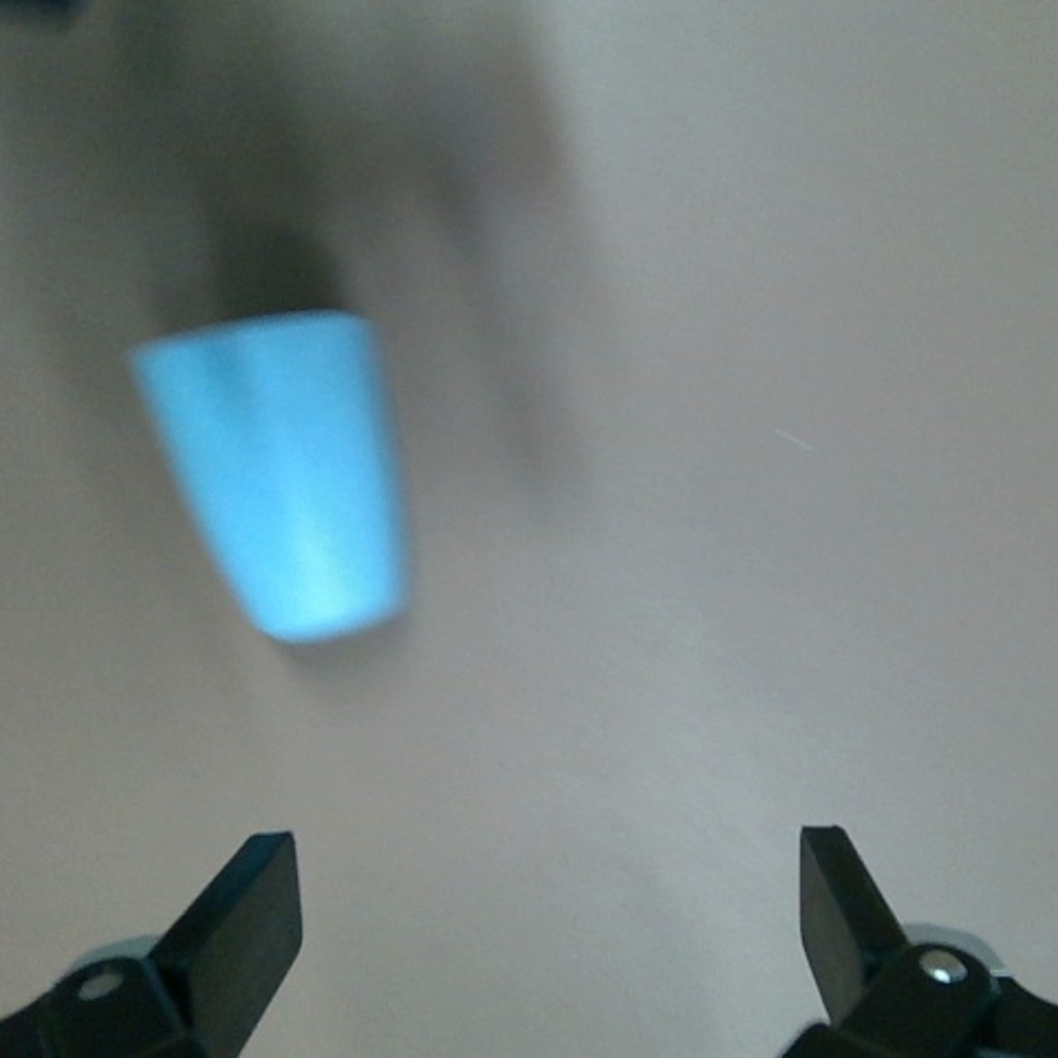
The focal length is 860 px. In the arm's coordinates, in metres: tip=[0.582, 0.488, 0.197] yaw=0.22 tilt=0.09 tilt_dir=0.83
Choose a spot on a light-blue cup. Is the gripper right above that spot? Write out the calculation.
Light-blue cup: at (272, 408)
Where the gripper would land: (541, 646)
Gap right in the image: about -0.089 m
Gap up in the image: about 0.095 m
Image right, in the arm's axes = (cos(yaw), sin(yaw)) = (cos(0.22), sin(0.22)) = (0.976, 0.218)
Image up, in the arm's axes = (-sin(yaw), cos(yaw)) = (-0.218, 0.976)
Move = gap right * image right + gap up * image up = -0.089 * (0.976, 0.218) + 0.095 * (-0.218, 0.976) = (-0.108, 0.073) m
Goal = tip + move = (0.582, 0.488) + (-0.108, 0.073) = (0.474, 0.561) m
Length of the move = sqrt((-0.108)^2 + 0.073^2) = 0.130 m
Lined up (within 0.02 m)? 0.130 >= 0.02, so no
